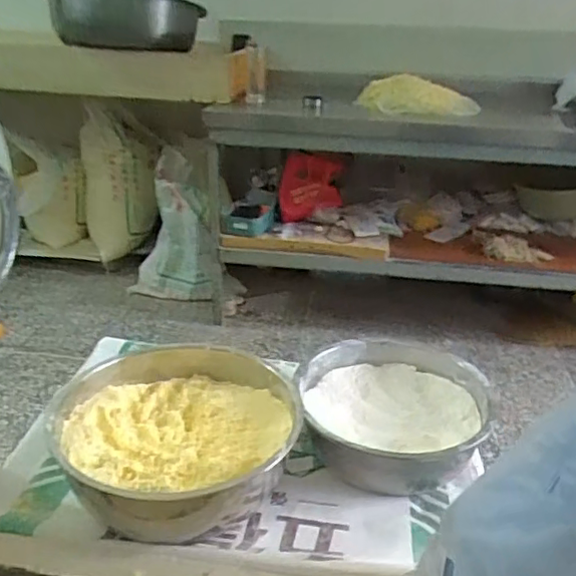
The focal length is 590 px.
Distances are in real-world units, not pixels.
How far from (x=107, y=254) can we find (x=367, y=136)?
48.84 inches

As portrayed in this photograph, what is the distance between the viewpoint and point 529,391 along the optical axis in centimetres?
180.8

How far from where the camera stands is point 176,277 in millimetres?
2283

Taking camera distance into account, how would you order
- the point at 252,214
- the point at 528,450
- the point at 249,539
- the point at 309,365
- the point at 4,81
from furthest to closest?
the point at 252,214 > the point at 4,81 > the point at 309,365 > the point at 249,539 > the point at 528,450

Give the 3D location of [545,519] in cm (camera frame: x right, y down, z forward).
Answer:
(16.3, 14.7, 37.3)

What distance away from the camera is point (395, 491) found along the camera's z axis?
0.623 m

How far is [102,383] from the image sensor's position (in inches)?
26.86

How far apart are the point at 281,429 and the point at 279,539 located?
0.109m

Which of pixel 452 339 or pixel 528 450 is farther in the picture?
pixel 452 339

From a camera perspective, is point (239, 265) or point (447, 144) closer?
point (447, 144)

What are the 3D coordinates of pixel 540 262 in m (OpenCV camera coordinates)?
(0.810, -0.082, 1.886)

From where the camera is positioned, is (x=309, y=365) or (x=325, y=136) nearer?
(x=309, y=365)

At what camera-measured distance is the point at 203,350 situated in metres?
0.729

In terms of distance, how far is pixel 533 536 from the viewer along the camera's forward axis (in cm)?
37.3

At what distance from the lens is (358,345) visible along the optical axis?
0.771 m

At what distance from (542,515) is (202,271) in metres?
1.959

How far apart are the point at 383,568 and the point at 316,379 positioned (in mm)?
252

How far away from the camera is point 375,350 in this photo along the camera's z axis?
0.776m

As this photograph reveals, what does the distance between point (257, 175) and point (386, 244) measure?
63.1cm

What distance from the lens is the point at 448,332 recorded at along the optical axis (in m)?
2.120

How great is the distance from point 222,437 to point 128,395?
14.0 centimetres

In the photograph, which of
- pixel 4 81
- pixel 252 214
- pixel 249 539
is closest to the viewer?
pixel 249 539

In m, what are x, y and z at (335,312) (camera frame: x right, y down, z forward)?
(0.173, 0.089, 2.132)
